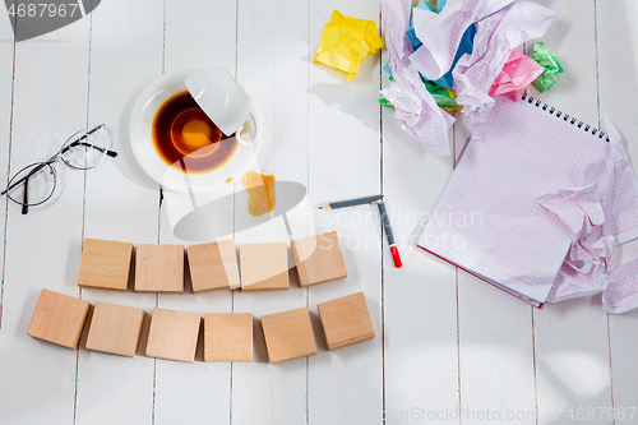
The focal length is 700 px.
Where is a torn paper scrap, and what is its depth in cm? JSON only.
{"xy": [582, 243], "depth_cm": 82.4}
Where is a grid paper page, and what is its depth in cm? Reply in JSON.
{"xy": [511, 194], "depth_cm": 82.8}
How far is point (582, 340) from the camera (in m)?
0.828
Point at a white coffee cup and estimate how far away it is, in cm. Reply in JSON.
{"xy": [223, 102], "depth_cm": 75.3}
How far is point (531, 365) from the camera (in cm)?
82.2
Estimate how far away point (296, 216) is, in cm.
82.2
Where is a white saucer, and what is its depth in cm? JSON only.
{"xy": [155, 158], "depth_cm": 79.4}
